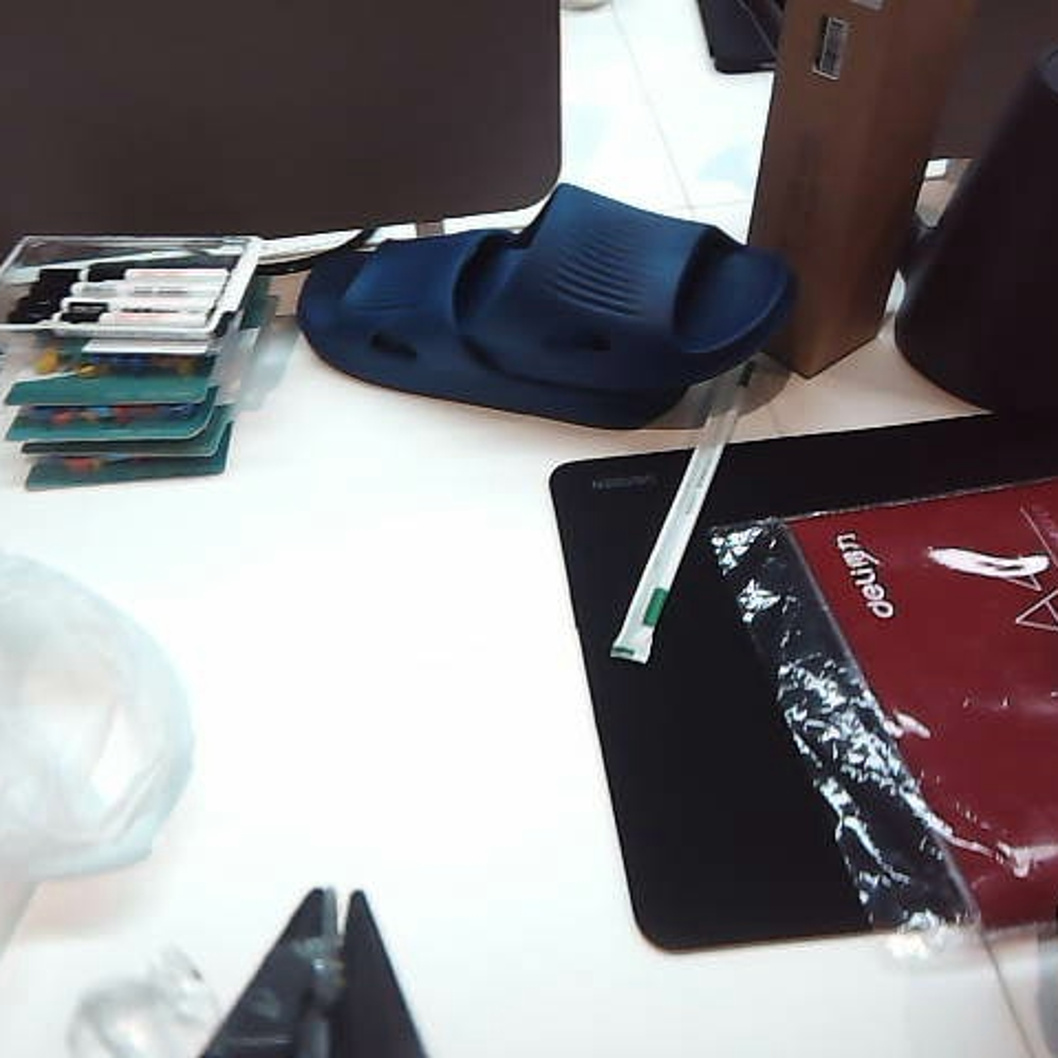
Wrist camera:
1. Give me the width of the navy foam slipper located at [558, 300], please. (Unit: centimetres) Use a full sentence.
The real-world width of the navy foam slipper located at [558, 300] is close to 13.7 centimetres.
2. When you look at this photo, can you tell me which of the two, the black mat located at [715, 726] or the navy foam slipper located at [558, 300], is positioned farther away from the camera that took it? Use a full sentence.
Between the black mat located at [715, 726] and the navy foam slipper located at [558, 300], the object deeper in the scene is the navy foam slipper.
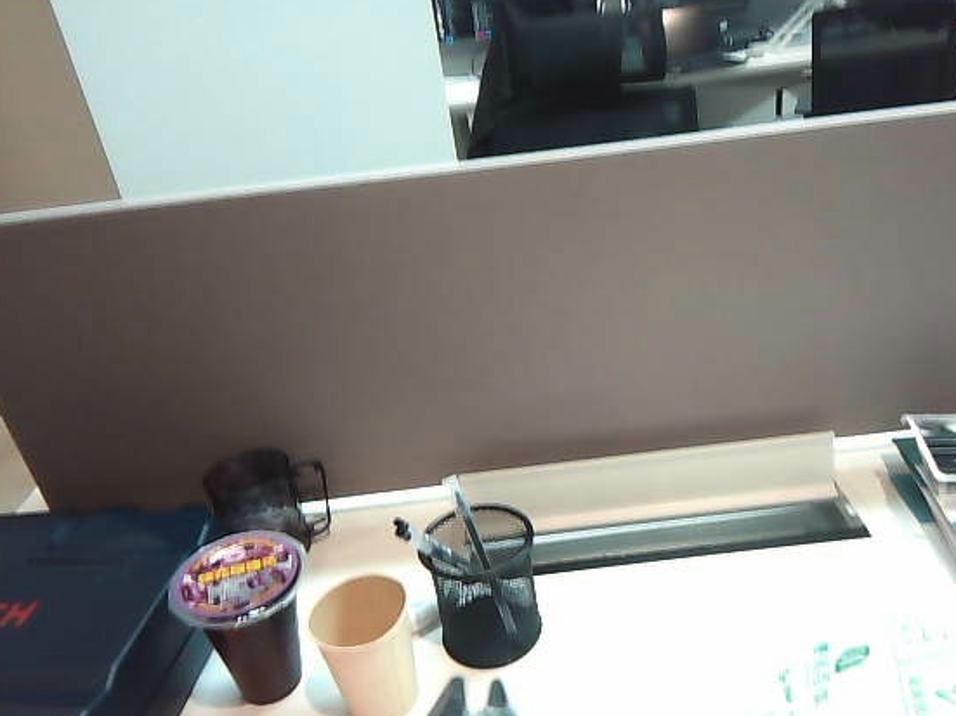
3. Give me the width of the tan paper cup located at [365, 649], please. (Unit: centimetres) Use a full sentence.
The real-world width of the tan paper cup located at [365, 649] is close to 6.0 centimetres.
